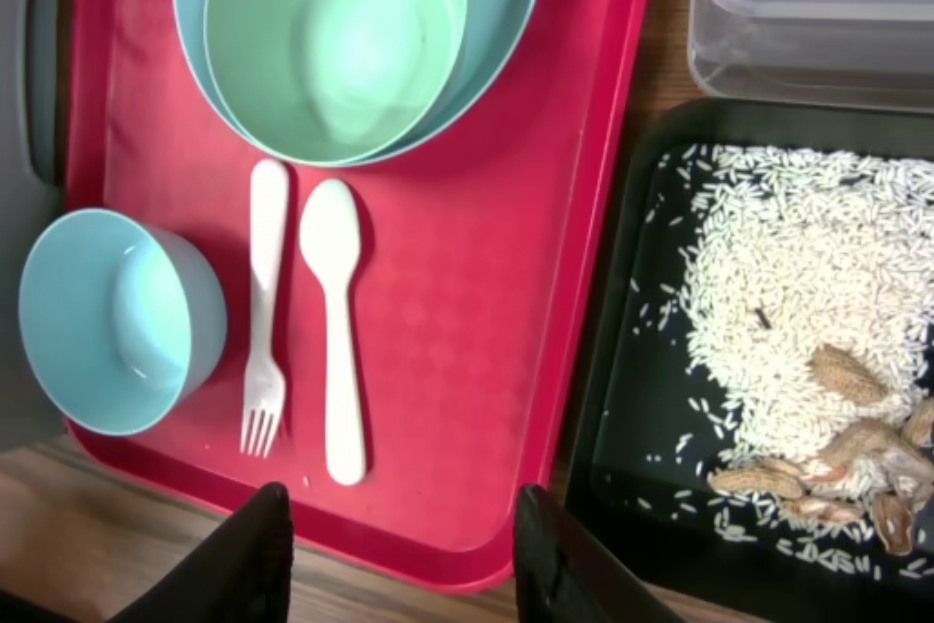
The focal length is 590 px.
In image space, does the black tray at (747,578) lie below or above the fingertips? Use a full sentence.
In the photo, the black tray at (747,578) is below the fingertips.

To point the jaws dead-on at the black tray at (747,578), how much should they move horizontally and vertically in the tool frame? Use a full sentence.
Depth aside, aligning with the black tray needs a move of 0.142m to the right and 0.135m down.

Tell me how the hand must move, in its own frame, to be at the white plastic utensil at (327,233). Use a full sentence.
The TCP reaches the white plastic utensil at (327,233) after a tool-frame translation of 0.038m to the left, 0.024m down and 0.211m forward.

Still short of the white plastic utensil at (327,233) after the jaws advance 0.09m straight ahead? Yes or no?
Yes

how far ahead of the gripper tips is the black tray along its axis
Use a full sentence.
Only counting the approach direction, the black tray is forward of the fingertip plane by 0.100m.

